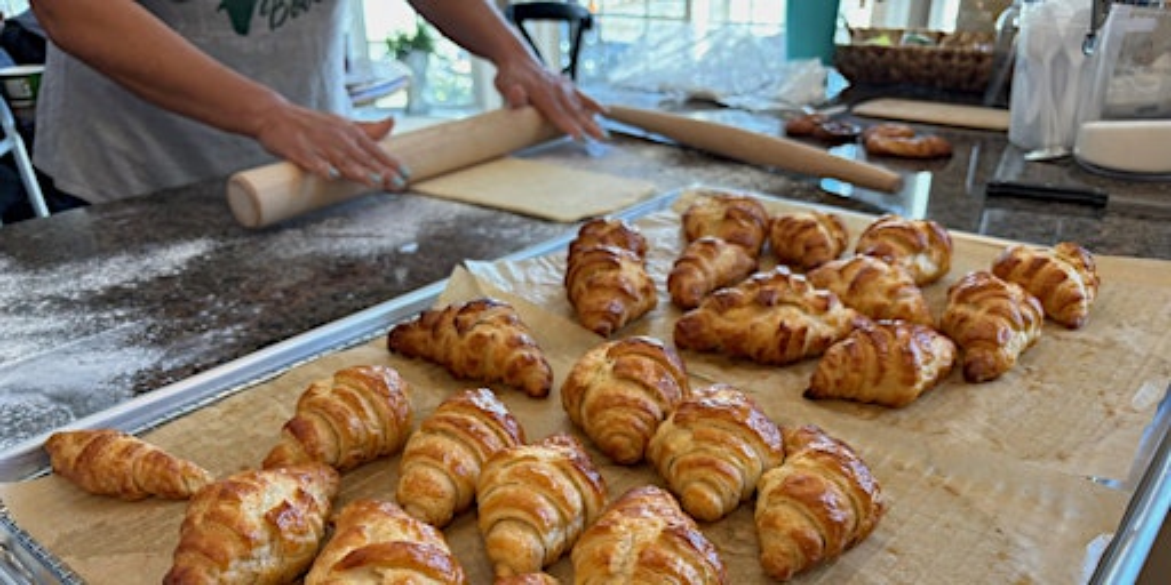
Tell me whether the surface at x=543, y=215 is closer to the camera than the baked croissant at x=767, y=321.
Nope.

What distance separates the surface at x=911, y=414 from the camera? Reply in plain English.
From the lens, the surface at x=911, y=414 is about 78.1 cm away.

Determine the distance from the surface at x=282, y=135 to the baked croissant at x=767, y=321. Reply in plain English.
A string stretched from the surface at x=282, y=135 to the baked croissant at x=767, y=321 would measure 45.5 cm.

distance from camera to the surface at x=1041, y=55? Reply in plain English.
The estimated depth of the surface at x=1041, y=55 from the camera is 116.3 cm.

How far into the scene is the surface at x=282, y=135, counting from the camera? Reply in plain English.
The estimated depth of the surface at x=282, y=135 from the camera is 104.4 cm.

